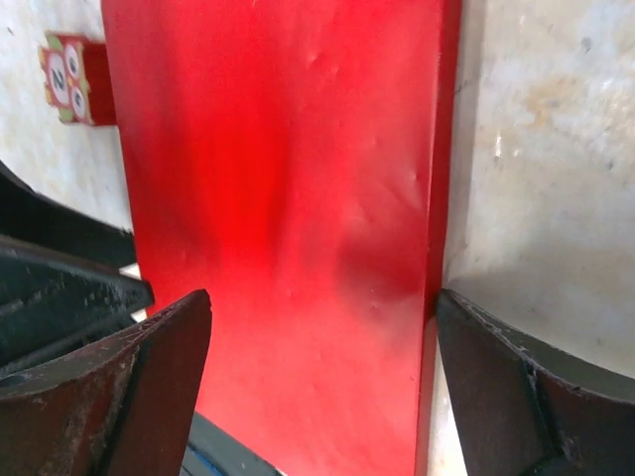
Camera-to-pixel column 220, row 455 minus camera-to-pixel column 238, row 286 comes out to 8.4 cm.
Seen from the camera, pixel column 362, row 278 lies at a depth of 16.0 cm.
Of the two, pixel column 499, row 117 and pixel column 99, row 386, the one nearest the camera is pixel column 99, row 386.
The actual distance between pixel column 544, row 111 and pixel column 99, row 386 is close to 12.2 cm.
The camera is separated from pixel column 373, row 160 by 14.5 cm.
